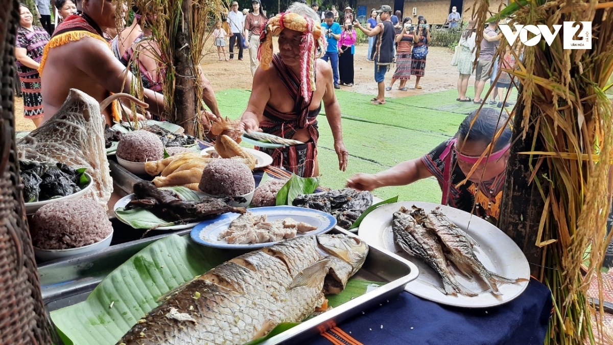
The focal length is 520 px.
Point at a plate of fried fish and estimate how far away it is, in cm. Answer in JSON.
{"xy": [450, 253], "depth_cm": 80.0}
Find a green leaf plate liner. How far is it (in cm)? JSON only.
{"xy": [146, 291], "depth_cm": 70.5}
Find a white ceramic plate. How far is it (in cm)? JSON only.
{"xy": [487, 253], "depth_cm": 83.2}
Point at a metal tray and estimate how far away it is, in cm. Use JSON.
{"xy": [102, 263], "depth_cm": 75.1}
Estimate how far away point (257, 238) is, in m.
0.773
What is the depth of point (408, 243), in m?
0.835
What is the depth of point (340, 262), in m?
0.736
